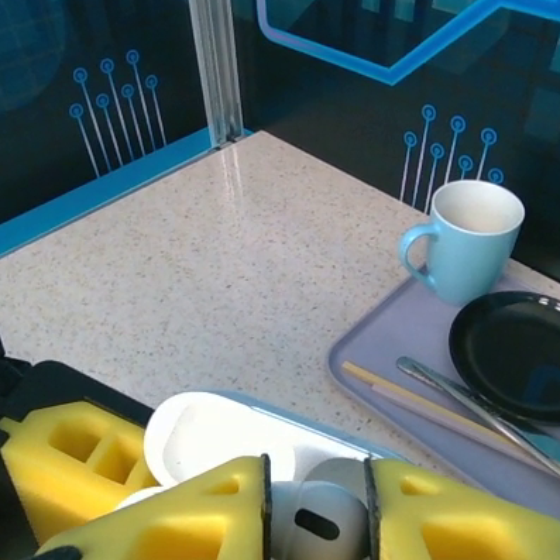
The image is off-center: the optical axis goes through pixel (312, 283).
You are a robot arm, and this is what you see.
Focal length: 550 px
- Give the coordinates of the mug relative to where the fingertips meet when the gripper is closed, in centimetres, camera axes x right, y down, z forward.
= (13.3, -7.1, 38.9)
